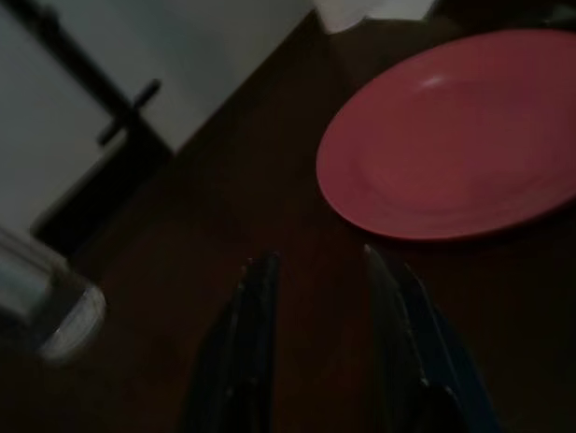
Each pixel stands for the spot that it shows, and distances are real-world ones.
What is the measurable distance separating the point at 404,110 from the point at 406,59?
8.7 centimetres

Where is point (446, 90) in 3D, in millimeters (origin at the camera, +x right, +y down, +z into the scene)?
(130, -103, 312)

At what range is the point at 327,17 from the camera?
1.678 ft

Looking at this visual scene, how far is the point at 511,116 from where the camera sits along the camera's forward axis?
0.861 ft

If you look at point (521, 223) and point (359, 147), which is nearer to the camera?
point (521, 223)

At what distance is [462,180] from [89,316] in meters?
0.330

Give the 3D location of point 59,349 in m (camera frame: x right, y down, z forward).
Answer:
(-0.204, 0.119, 0.342)

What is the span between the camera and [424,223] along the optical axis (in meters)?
0.233

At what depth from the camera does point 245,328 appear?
0.074 metres

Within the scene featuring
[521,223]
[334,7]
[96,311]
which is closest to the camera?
[521,223]

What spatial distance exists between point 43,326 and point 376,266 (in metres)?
0.353

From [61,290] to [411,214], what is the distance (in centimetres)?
30.7

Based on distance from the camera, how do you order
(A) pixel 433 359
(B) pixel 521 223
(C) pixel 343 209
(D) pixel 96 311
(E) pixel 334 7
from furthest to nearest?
(E) pixel 334 7 > (D) pixel 96 311 > (C) pixel 343 209 > (B) pixel 521 223 > (A) pixel 433 359

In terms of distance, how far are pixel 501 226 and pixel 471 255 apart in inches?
0.91

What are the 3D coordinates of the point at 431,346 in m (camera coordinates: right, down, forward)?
(0.026, 0.024, 0.070)

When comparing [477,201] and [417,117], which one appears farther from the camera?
[417,117]

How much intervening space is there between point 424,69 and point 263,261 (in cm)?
29.9

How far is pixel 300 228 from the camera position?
0.291 metres

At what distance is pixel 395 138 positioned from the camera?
308 millimetres

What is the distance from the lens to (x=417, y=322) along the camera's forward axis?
7.4cm

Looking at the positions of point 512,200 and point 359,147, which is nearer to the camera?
point 512,200

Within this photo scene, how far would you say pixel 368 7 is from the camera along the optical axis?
47.4 centimetres

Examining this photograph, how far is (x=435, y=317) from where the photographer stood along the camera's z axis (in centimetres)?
7.5
